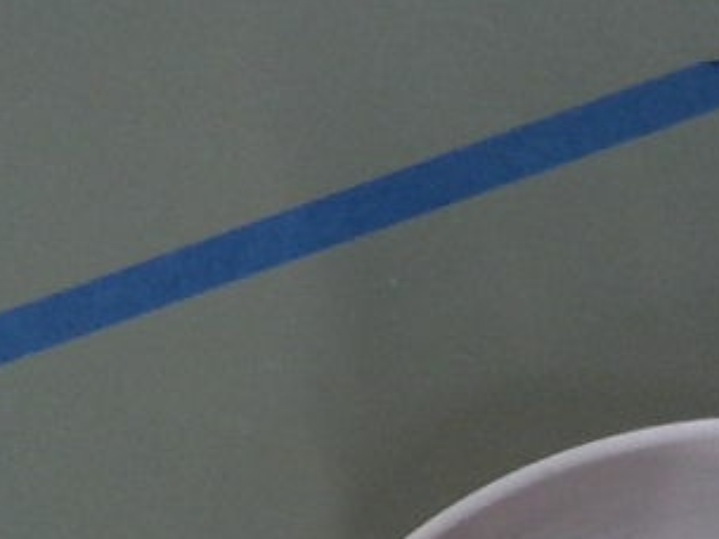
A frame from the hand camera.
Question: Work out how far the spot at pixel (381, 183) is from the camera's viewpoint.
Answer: About 8.7 in from the camera.

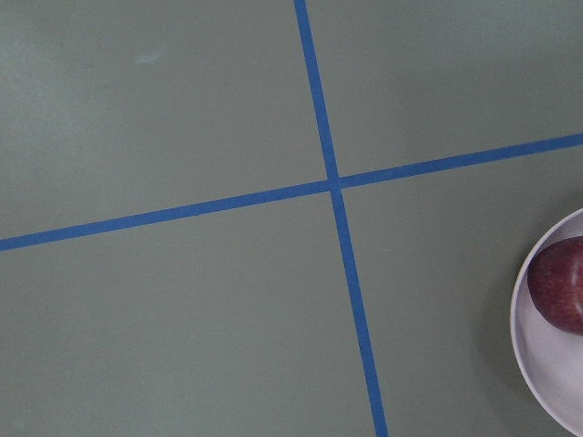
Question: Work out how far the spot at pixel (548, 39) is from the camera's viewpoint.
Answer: About 14.9 in from the camera.

